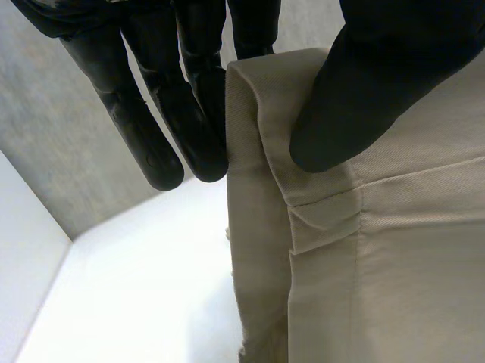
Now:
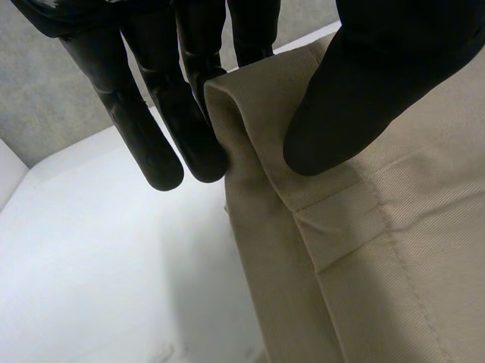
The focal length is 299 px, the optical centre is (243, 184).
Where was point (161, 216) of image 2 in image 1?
[187, 284]
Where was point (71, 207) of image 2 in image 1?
[116, 276]
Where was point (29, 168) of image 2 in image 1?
[71, 240]
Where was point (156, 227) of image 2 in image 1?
[184, 292]
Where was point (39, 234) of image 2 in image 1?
[92, 298]
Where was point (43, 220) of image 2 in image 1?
[94, 286]
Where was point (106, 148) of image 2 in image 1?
[138, 225]
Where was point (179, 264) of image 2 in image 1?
[201, 318]
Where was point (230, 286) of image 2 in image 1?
[236, 331]
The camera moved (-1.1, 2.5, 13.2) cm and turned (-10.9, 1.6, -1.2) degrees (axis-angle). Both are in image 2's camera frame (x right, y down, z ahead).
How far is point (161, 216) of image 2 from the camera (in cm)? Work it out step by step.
Match in image 1: (187, 284)
Lens distortion: small
With the camera's turn undone = (187, 284) rotated by (10.9, -1.6, 1.2) degrees = (179, 223)
Shift in x = 179 - 161 = 18 px
Pixels from centre = 179 - 243 = -64 px
Depth = (focal length * move right - pixels from centre * move ahead) / shift = (299 * (-1.1) - (-64) * 13.2) / 18 = (-328.9 - (-844.8)) / 18 = 515.9 / 18 = 28.7 cm
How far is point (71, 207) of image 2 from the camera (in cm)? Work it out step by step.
Match in image 1: (116, 276)
Lens distortion: small
With the camera's turn undone = (116, 276) rotated by (10.9, -1.6, 1.2) degrees = (110, 215)
Shift in x = 110 - 71 = 39 px
Pixels from centre = 110 - 243 = -133 px
Depth = (focal length * move right - pixels from centre * move ahead) / shift = (299 * (-1.1) - (-133) * 13.2) / 39 = (-328.9 - (-1755.6)) / 39 = 1426.7 / 39 = 36.6 cm
